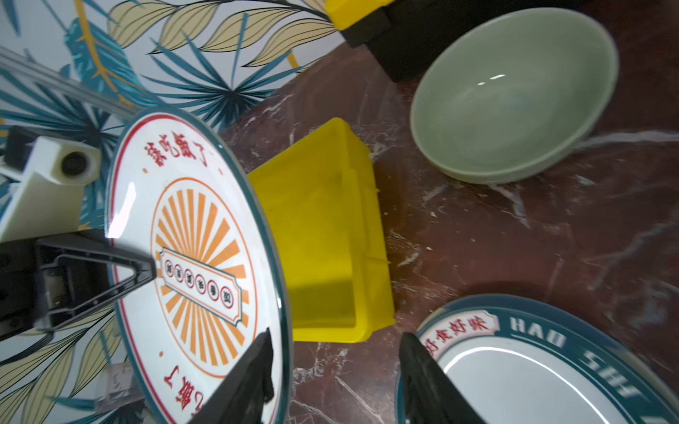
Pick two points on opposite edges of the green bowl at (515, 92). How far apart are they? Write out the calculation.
Actual size ~ 15.5 cm
Edge pixels: (460, 37), (571, 150)
Apparent size = sqrt((571 - 460)**2 + (150 - 37)**2) = 158 px
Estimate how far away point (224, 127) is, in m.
0.811
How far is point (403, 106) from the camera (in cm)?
36.7
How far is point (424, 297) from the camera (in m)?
0.285
